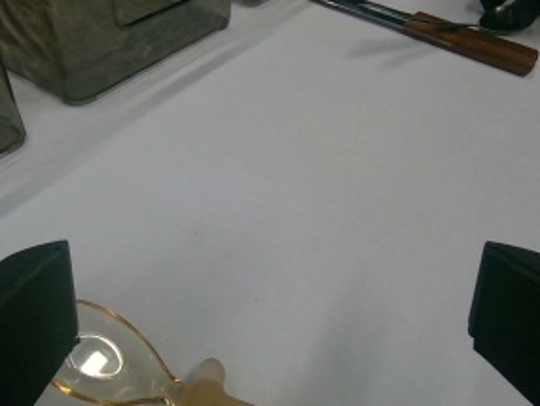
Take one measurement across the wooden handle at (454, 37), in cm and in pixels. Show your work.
Real span: about 9.4 cm
Opposite edges: (408, 22), (532, 64)
Span in pixels = sqrt((532 - 408)^2 + (64 - 22)^2) = 131 px
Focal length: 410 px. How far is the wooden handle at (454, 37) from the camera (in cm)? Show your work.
Distance = focal length * real span / span in pixels = 410 * 9.4 / 131 = 29.4 cm
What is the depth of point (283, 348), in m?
0.15
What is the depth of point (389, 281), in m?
0.17
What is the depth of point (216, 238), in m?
0.18
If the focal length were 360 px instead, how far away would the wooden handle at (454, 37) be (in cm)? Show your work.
Distance = focal length * real span / span in pixels = 360 * 9.4 / 131 = 25.8 cm
